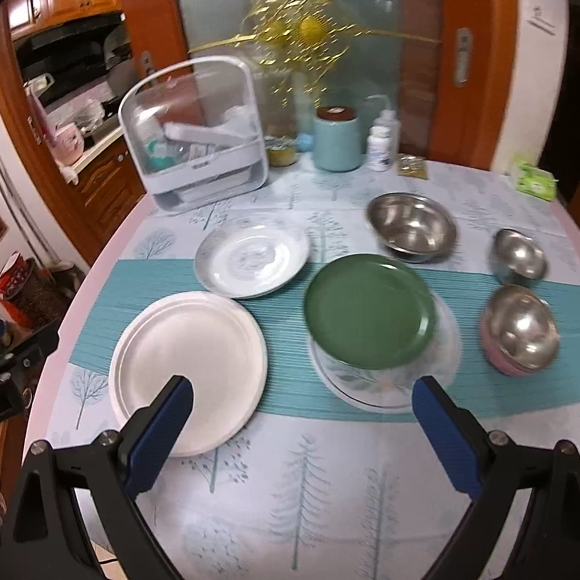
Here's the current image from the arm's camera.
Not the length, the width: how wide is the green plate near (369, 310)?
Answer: 0.17 metres
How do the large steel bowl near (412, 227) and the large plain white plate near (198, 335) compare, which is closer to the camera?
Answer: The large plain white plate
